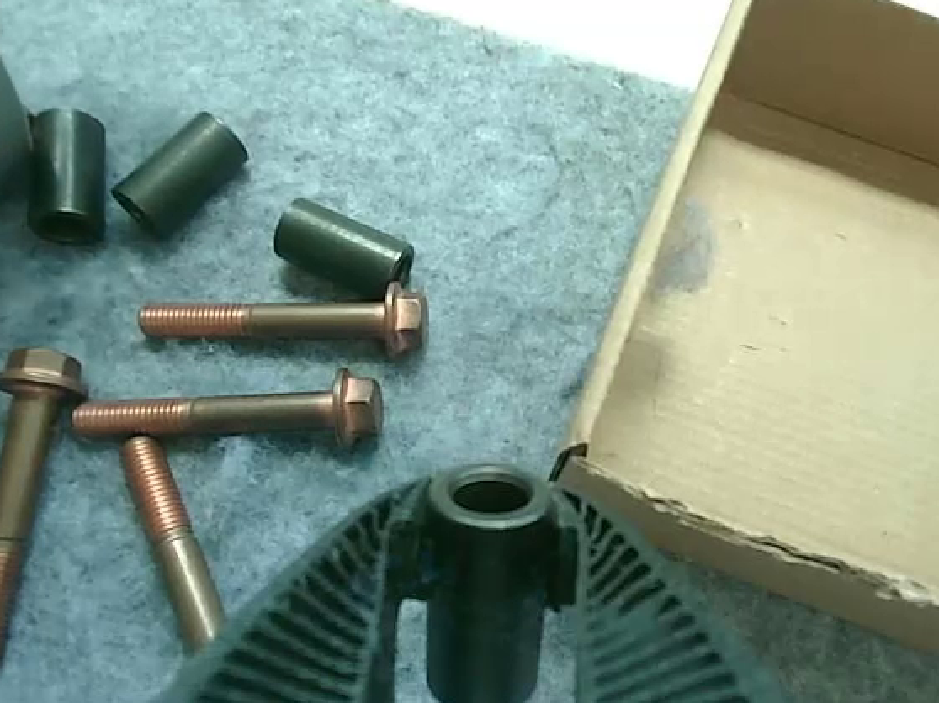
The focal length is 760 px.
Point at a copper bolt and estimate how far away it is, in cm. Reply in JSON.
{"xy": [396, 322], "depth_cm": 19.4}
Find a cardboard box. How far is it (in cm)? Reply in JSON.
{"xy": [815, 417], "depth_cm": 20.5}
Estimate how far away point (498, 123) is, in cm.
23.8
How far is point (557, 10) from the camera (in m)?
0.259
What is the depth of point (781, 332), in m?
0.215
